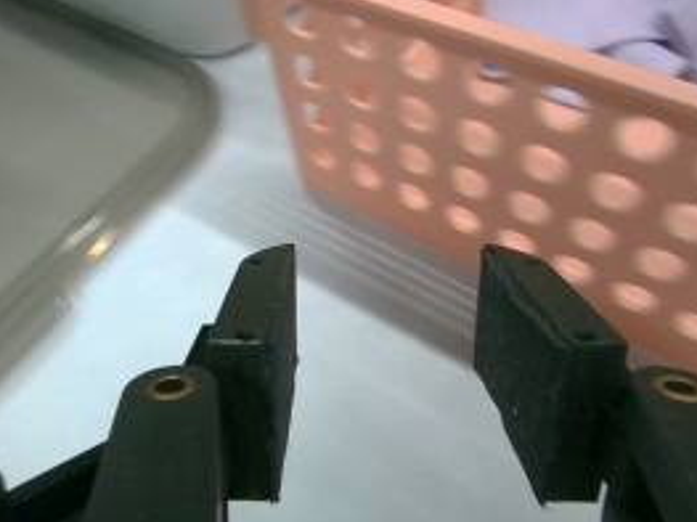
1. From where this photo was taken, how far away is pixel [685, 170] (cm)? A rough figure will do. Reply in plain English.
Pixel [685, 170] is at a depth of 10 cm.
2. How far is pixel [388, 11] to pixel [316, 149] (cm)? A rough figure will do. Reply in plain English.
A straight line from pixel [388, 11] to pixel [316, 149] would be 6 cm long.
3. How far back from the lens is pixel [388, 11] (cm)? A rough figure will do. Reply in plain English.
The distance between the lens and pixel [388, 11] is 11 cm.
